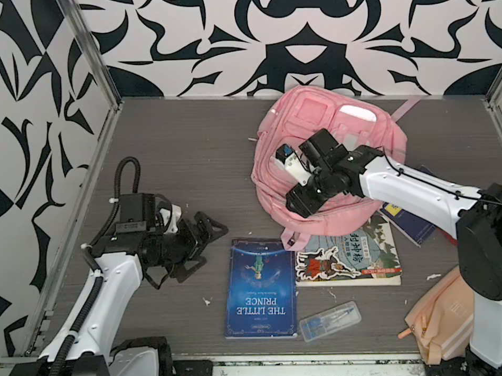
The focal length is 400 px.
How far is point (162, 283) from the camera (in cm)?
70.6
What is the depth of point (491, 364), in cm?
63.3
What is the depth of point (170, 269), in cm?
76.6
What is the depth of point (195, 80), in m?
1.24
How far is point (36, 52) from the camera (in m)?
0.93
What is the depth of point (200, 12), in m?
1.07
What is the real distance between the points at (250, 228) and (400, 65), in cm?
65.7
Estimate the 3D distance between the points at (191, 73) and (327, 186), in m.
0.65
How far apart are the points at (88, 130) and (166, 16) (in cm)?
40.3
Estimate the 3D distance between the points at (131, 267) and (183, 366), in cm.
31.7
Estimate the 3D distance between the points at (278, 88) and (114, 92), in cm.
51.7
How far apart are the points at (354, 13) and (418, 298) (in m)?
0.72
